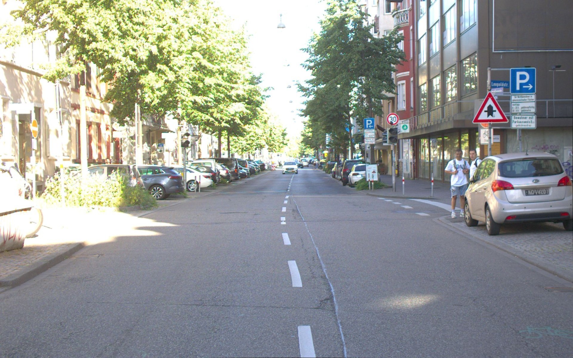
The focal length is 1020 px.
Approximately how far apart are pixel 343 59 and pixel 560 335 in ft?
160

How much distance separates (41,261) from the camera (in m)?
14.8

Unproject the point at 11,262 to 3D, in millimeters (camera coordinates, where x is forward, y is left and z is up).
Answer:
(14578, 3894, -1227)

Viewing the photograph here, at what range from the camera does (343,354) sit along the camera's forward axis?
26.5 ft

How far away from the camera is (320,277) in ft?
42.9

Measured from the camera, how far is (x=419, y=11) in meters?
73.2

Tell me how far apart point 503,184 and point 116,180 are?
49.9 feet

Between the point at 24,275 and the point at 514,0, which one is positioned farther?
the point at 514,0

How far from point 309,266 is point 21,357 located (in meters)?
6.79

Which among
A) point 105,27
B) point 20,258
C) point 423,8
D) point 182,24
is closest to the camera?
point 20,258

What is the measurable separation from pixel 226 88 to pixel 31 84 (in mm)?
18902

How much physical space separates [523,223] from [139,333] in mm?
13024

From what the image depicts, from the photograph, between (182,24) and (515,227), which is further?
(182,24)

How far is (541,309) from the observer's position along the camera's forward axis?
10699mm

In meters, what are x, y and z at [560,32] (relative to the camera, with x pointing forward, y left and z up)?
(45.24, -12.22, 6.29)

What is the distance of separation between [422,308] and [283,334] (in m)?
2.37

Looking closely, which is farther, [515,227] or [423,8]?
[423,8]

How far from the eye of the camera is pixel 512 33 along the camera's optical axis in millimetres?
45240

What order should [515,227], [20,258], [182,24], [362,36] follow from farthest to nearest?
1. [362,36]
2. [182,24]
3. [515,227]
4. [20,258]

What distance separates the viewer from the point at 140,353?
8176 millimetres

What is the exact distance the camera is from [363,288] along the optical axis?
12.2 m

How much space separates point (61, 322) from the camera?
9.78m

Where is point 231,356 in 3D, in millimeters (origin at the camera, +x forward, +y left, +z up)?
(8007, 414, -1410)
